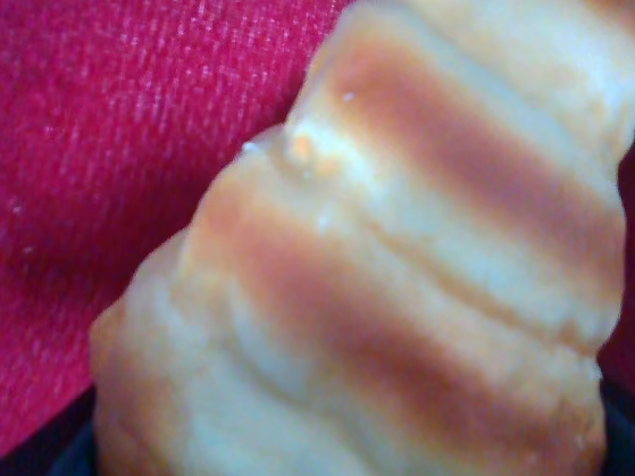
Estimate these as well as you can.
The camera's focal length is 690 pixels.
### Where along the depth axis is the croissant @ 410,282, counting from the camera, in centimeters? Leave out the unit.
7.1

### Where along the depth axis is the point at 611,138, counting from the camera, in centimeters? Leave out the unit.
8.1

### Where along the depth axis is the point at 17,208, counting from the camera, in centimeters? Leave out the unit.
12.1

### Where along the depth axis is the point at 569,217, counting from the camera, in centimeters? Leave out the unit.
7.6

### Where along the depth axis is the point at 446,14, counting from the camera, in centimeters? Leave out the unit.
7.9

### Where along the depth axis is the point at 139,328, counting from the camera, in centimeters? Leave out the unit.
7.9

